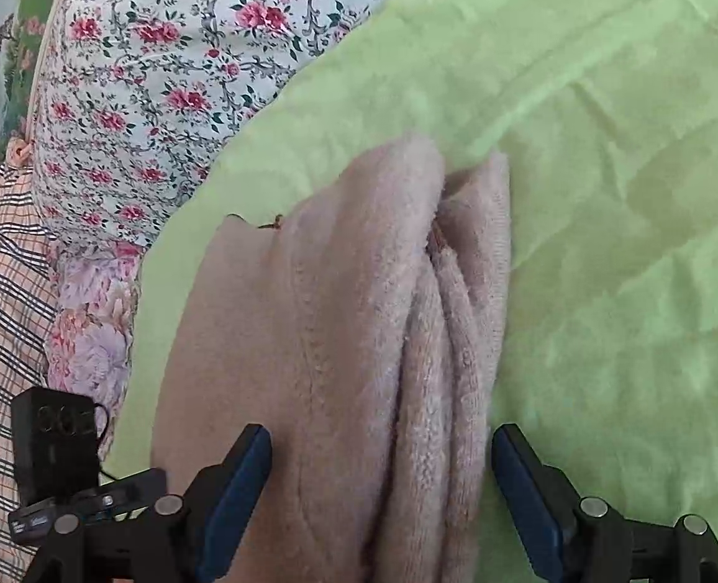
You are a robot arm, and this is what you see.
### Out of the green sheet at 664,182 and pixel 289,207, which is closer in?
the green sheet at 664,182

